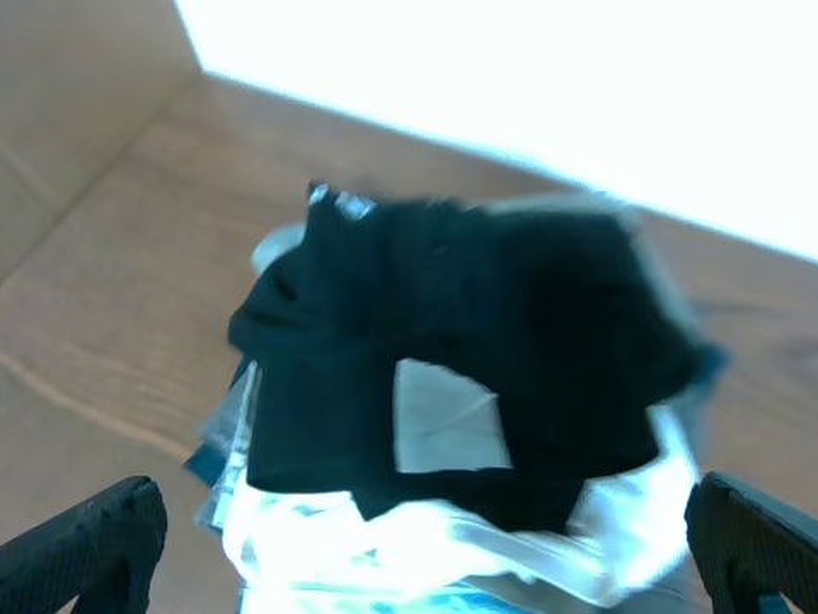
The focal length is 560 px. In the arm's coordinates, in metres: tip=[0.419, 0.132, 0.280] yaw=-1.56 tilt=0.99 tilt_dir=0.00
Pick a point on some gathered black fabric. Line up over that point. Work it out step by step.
Gathered black fabric: at (505, 297)
Going straight down, the gripper lands at: (416, 587)
Offset right in the picture: about 0.044 m
Offset up in the picture: about 0.139 m
Picture right, in the arm's axes = (cos(yaw), sin(yaw)) = (cos(-1.56), sin(-1.56)) = (0.011, -1.000)
Picture up, in the arm's axes = (-sin(yaw), cos(yaw)) = (1.000, 0.011)
Move = offset right * picture right + offset up * picture up = 0.044 * (0.011, -1.000) + 0.139 * (1.000, 0.011) = (0.139, -0.042) m
New position = tip + move = (0.419, 0.132) + (0.139, -0.042) = (0.558, 0.090) m
Length of the move = sqrt(0.139^2 + (-0.042)^2) = 0.145 m
Already lined up (within 0.02 m)? 0.145 >= 0.02, so no
